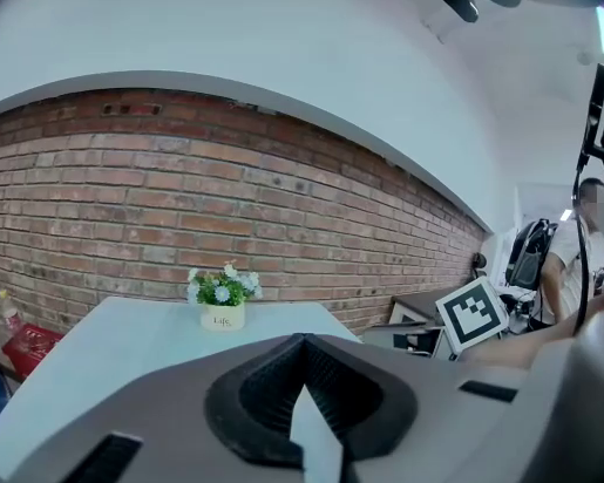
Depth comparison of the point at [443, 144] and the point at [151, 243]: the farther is the point at [443, 144].
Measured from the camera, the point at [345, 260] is 29.6 inches away.
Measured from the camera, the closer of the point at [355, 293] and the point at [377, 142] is the point at [377, 142].
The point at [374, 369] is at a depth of 2.5 inches.
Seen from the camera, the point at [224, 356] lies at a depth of 2.9 inches.
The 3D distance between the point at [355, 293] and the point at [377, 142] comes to 26.0 inches.
